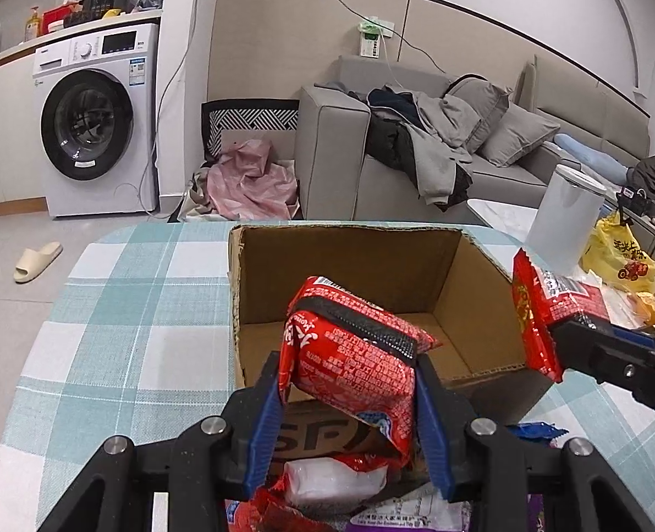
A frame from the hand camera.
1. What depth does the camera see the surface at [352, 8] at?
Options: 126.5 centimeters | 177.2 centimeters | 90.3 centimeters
177.2 centimeters
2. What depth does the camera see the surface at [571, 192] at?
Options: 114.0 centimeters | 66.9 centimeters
66.9 centimeters
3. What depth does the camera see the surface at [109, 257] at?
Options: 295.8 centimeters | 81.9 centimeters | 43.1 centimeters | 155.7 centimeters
43.1 centimeters
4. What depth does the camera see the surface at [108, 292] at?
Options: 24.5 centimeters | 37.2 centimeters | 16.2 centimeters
37.2 centimeters
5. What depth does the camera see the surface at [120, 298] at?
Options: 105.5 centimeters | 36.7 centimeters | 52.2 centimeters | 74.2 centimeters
36.7 centimeters
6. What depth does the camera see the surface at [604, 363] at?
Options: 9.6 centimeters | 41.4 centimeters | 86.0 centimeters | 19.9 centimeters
9.6 centimeters
